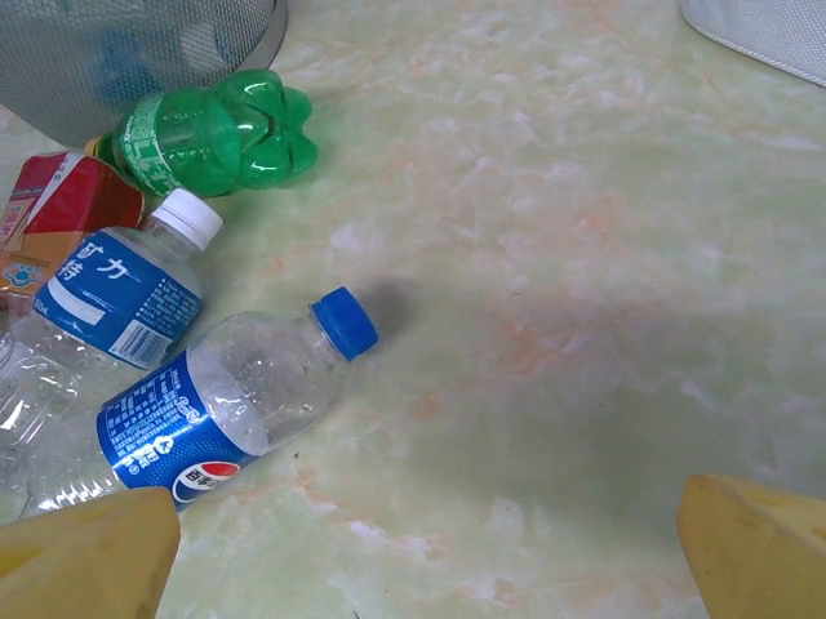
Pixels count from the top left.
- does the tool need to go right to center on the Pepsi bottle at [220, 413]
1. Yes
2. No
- 2
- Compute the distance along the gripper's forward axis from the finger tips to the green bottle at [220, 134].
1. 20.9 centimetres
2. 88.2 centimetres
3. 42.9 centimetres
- 1
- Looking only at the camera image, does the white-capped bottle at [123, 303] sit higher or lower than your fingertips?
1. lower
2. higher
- 2
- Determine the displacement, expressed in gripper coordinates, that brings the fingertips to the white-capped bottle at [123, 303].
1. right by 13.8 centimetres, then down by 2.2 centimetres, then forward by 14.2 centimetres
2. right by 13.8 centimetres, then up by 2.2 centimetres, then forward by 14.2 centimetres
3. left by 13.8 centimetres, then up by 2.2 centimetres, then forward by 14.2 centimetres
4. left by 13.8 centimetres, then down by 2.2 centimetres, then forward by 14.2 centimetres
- 4
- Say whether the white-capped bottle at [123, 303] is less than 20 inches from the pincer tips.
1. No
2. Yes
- 2
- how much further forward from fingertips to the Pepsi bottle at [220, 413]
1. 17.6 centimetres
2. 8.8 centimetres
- 2
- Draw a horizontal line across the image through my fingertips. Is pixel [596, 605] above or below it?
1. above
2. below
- 2
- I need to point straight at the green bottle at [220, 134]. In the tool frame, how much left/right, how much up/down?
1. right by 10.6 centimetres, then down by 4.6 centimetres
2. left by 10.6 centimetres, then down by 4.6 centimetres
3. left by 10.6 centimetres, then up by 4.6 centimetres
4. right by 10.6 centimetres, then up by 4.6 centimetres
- 3
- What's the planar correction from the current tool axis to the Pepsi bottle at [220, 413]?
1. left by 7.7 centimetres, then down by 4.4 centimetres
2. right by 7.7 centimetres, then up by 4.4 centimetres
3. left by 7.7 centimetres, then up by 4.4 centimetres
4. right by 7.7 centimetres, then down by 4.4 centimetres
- 1
